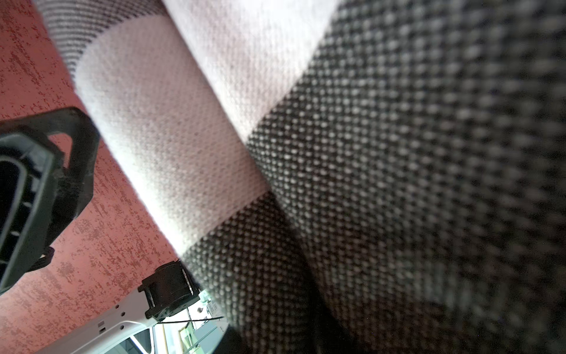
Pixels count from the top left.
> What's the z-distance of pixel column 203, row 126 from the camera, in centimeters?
6.7 cm.
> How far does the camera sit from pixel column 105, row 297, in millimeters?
622 mm.
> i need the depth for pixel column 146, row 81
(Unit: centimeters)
6.5 cm.
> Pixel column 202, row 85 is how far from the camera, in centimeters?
6.9 cm.
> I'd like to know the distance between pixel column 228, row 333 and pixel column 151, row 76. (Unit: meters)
0.081 m.
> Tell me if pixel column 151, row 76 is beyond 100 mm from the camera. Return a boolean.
False
